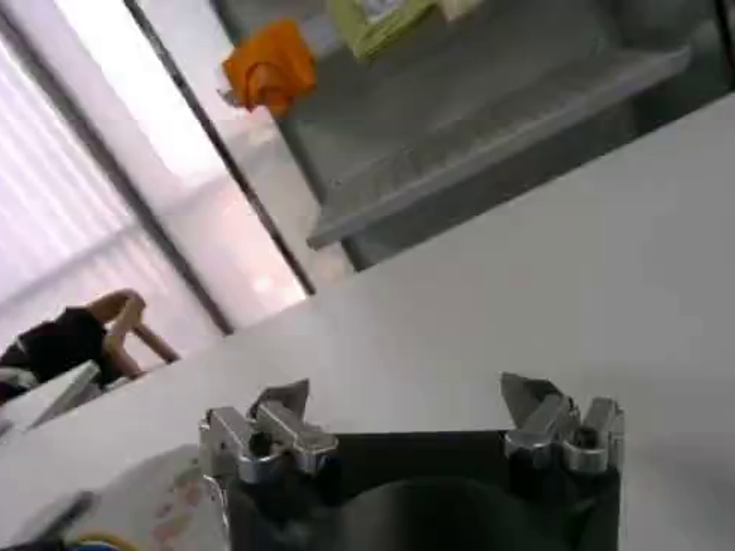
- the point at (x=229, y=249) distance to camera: 75.2 inches
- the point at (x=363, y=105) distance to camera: 56.0 inches
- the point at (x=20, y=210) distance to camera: 77.0 inches
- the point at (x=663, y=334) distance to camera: 11.0 inches
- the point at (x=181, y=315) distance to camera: 81.9 inches
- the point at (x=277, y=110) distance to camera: 42.4 inches
